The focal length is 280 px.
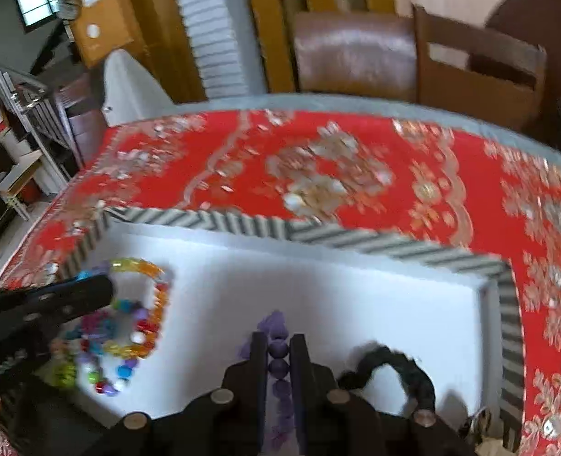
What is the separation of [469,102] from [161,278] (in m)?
0.786

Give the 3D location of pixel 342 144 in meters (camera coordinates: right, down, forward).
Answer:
(0.070, -0.097, 0.306)

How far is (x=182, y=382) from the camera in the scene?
0.482ft

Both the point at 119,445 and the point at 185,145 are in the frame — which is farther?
the point at 185,145

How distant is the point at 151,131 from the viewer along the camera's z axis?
0.426 m

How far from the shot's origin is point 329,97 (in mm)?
411

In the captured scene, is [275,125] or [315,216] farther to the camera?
[275,125]

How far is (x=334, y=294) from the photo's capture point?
0.576ft

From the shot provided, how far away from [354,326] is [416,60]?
28.89 inches

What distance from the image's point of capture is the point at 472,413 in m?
0.107

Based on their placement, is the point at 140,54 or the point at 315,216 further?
the point at 140,54

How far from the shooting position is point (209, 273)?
20.2 centimetres

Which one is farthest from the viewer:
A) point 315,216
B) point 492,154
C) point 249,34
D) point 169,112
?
point 249,34

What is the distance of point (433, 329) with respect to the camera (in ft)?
0.486

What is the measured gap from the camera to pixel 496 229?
19.7 centimetres

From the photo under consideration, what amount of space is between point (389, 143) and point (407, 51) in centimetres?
53.0

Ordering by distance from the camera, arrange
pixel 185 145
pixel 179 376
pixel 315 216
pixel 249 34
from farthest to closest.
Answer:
1. pixel 249 34
2. pixel 185 145
3. pixel 315 216
4. pixel 179 376

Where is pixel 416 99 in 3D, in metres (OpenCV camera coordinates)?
(0.376, -0.374, 0.663)

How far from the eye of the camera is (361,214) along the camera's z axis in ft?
0.747

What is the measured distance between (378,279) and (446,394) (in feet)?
0.290

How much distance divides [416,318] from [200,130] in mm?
370

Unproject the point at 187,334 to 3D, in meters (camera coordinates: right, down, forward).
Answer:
(-0.062, 0.070, 0.170)

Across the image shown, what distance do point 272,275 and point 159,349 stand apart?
9.5 centimetres
